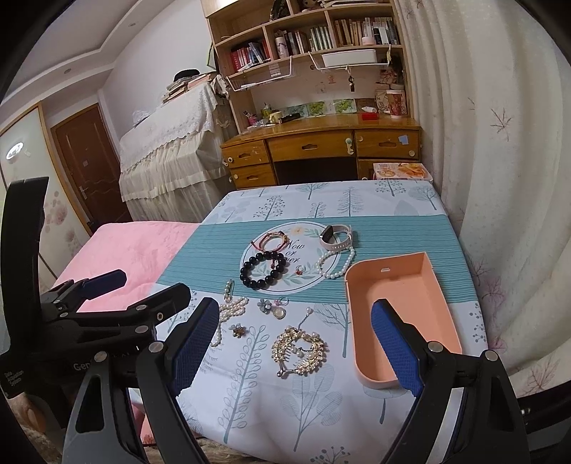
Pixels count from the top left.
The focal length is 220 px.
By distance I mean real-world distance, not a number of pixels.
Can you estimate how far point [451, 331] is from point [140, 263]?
106.1 centimeters
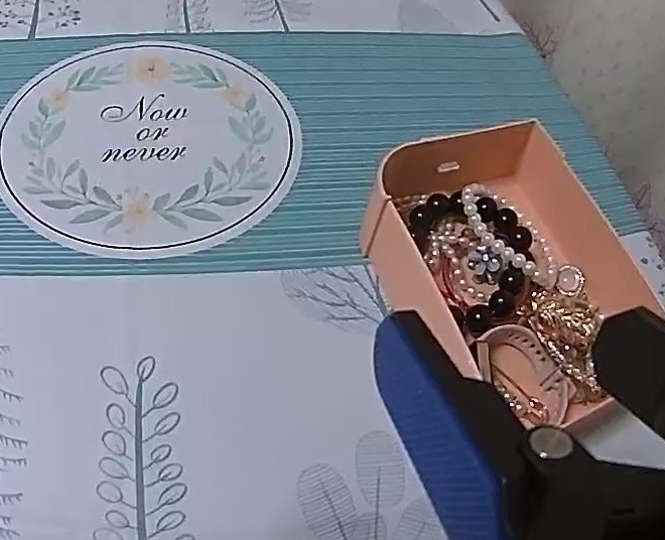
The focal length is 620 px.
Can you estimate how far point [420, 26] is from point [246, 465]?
40.8 centimeters
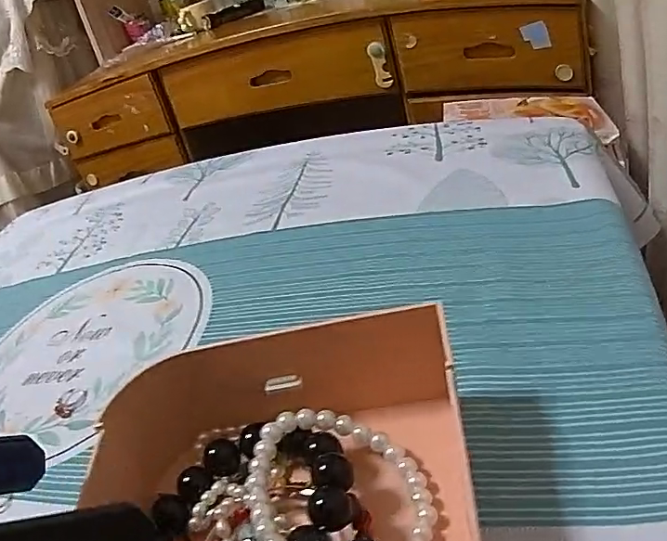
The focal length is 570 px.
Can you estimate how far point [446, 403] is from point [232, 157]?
42.6 centimeters
